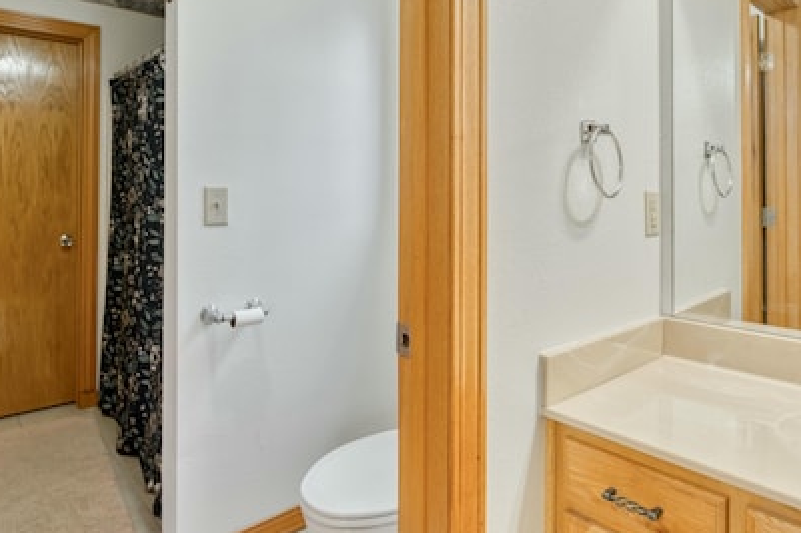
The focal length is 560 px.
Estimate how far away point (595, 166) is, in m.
1.21
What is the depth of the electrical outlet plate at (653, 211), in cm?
138.7
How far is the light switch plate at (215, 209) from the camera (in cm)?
177.4
